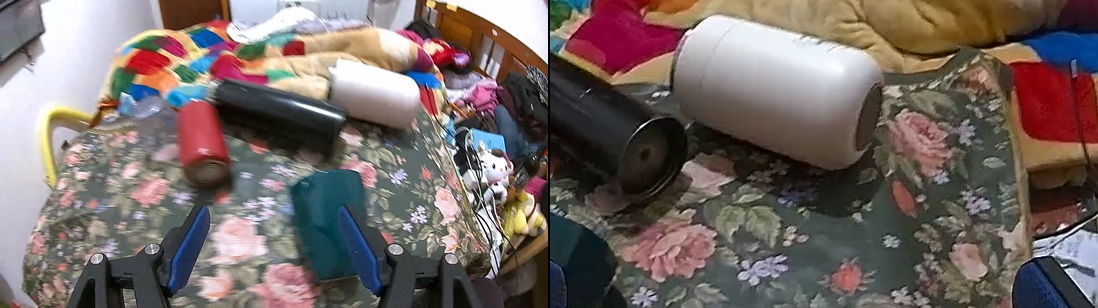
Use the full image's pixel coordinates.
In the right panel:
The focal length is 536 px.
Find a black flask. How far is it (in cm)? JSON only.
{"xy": [594, 118], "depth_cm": 33.8}
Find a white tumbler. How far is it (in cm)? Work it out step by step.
Position in the image: (780, 92)
Edge pixels: (759, 148), (793, 32)
Apparent size = √((793 − 759)² + (148 − 32)²) = 121 px
True size ≈ 8.1 cm
Depth = focal length × true size ÷ apparent size = 536 × 8.1 ÷ 121 = 35.9 cm
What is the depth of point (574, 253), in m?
0.251
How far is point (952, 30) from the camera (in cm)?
66.6
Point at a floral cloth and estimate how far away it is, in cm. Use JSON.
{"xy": [801, 303], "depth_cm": 29.1}
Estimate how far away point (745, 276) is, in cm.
30.7
